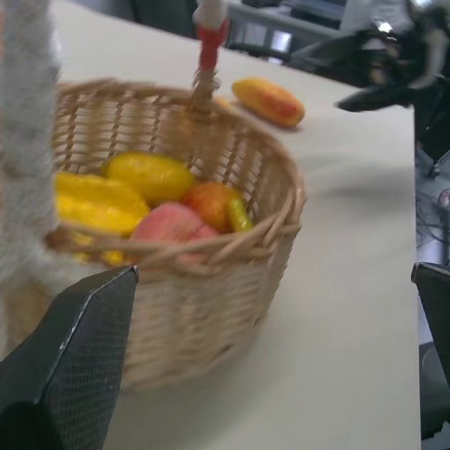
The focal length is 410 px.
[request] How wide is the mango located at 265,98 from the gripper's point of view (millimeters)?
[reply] 48
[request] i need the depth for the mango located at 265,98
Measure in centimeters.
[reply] 55
